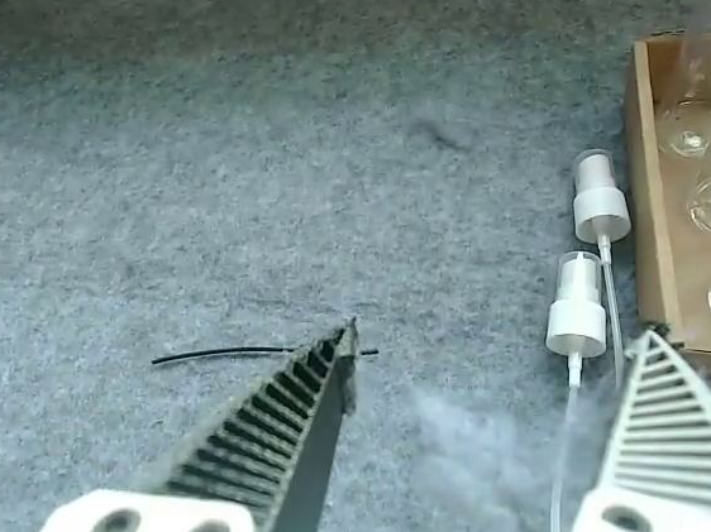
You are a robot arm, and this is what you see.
Q: What is the distance between the camera and point x=473, y=463?
[A] 229 mm
[B] 117 mm
[C] 60 mm
[D] 31 mm
A: [A]
Q: From the viewpoint of this shot, is point x=569, y=429 under 400 mm away?
[A] No
[B] Yes
A: [B]
Q: How much distance separates the camera from point x=380, y=191?
[A] 155 mm
[B] 585 mm
[C] 301 mm
A: [C]
Q: How far away from the viewer does point x=364, y=13 sit?
[A] 369 mm
[B] 201 mm
A: [A]
Q: I'd like the distance from the camera to point x=505, y=178.
[A] 144 mm
[B] 203 mm
[C] 288 mm
A: [C]
Q: In this picture, how far from the camera is point x=310, y=92?
[A] 1260 mm
[B] 2404 mm
[C] 346 mm
[D] 660 mm
A: [C]
Q: From this vantage point, how far off is point x=20, y=474?
[A] 269 mm
[B] 168 mm
A: [A]
